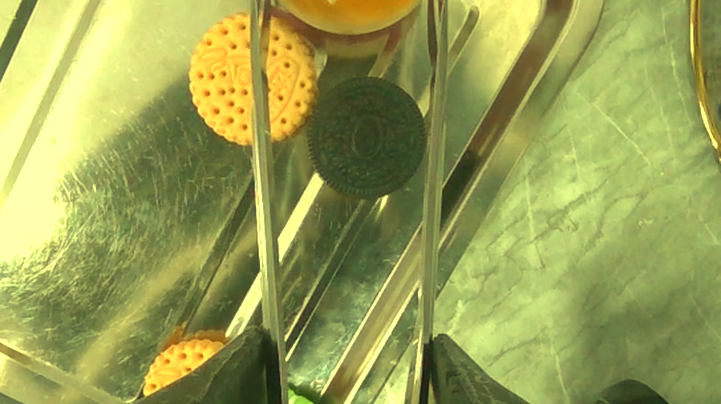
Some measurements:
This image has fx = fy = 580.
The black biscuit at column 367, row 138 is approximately 4.6cm in width.
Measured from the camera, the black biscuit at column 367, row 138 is 22.0cm away.
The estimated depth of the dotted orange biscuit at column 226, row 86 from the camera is 21.5cm.
